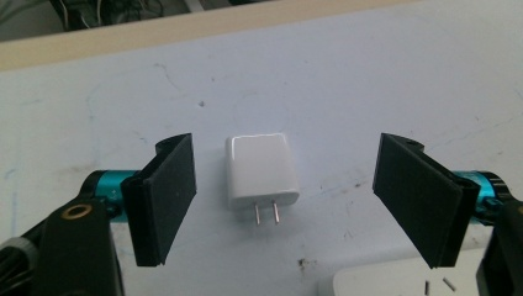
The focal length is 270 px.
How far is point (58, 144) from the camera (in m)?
0.210
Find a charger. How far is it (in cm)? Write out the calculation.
Pixel: (262, 170)
Opposite edges: (259, 134), (264, 207)
Size in the image = √((264 − 259)² + (207 − 134)²) = 73 px
True size ≈ 5.2 cm
Depth = focal length × true size ÷ size in the image = 270 × 5.2 ÷ 73 = 19.2 cm
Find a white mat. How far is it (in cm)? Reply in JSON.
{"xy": [344, 93], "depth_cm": 26.4}
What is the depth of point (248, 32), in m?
0.303
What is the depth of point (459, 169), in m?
0.227
